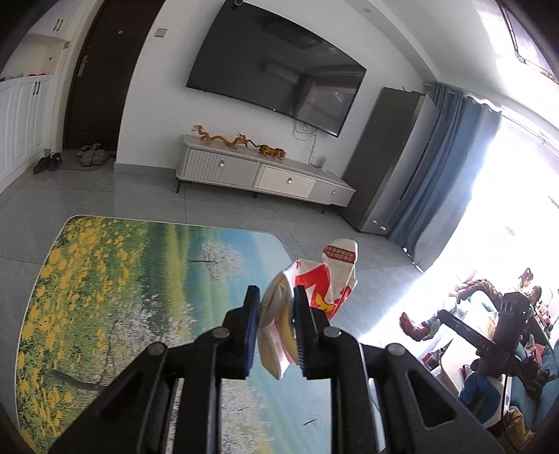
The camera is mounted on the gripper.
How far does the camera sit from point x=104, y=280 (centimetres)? ~28 cm
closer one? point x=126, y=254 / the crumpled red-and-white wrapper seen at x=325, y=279 The crumpled red-and-white wrapper seen at x=325, y=279
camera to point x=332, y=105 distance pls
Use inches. ~71 in
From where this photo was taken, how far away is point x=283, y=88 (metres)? ~1.54 m
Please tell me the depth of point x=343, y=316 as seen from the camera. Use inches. ~43 in
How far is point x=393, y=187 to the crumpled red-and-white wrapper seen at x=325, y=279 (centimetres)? ~229 cm
